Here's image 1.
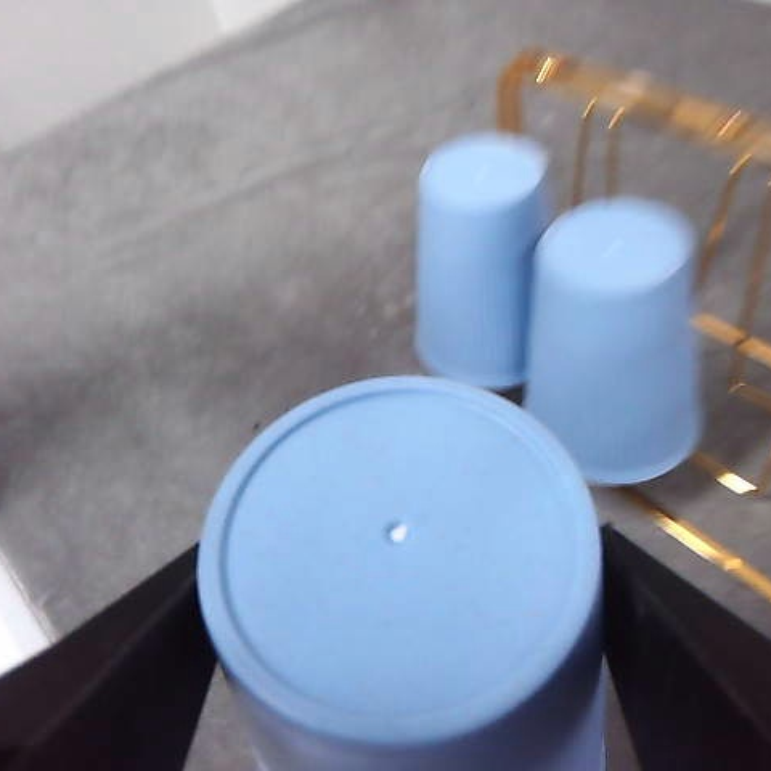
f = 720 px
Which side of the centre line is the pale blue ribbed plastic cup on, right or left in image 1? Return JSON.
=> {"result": "right"}
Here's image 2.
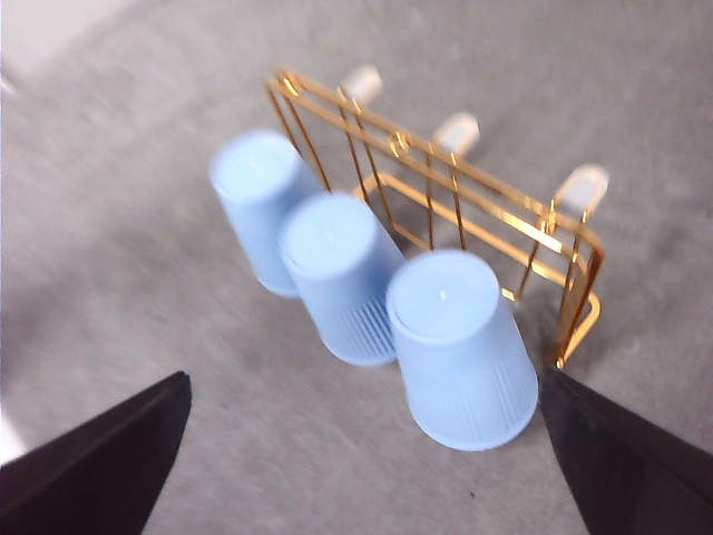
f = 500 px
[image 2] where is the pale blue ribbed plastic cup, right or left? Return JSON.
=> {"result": "right"}
